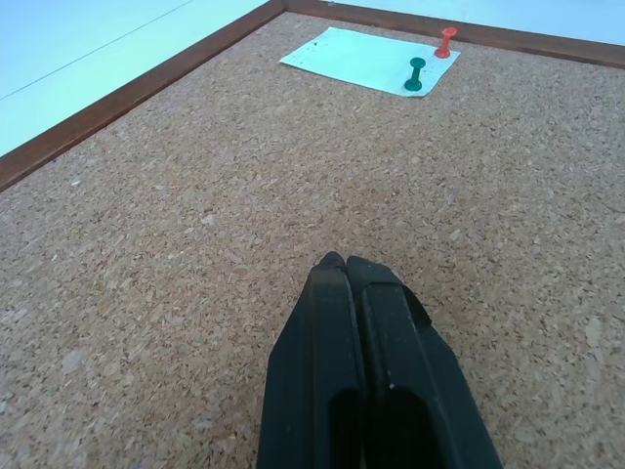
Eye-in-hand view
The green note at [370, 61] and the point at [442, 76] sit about 3.6 centimeters from each other.
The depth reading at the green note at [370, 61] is 18.7 centimeters.
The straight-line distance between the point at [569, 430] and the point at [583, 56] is 17.0 centimeters.
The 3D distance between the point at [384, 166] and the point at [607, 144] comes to 8.1 centimeters.
